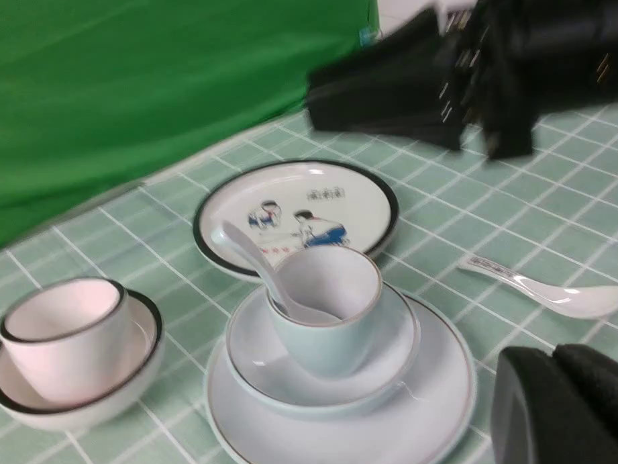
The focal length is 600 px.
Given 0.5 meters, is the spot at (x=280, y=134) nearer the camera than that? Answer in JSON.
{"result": false}
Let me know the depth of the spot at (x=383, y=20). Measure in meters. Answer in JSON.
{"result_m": 0.994}
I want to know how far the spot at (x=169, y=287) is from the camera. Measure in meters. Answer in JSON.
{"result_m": 0.514}
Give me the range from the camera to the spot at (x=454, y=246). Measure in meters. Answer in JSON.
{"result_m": 0.532}
